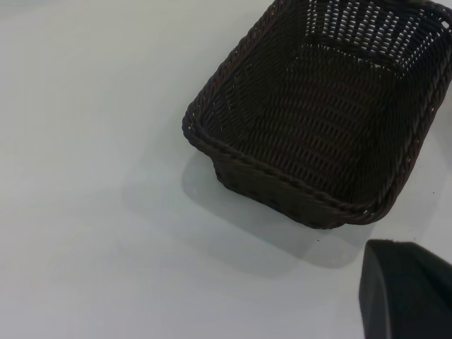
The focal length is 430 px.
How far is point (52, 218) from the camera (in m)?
0.475
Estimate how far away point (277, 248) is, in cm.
45.7
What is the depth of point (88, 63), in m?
0.595
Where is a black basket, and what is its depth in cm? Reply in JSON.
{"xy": [325, 120], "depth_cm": 51.4}
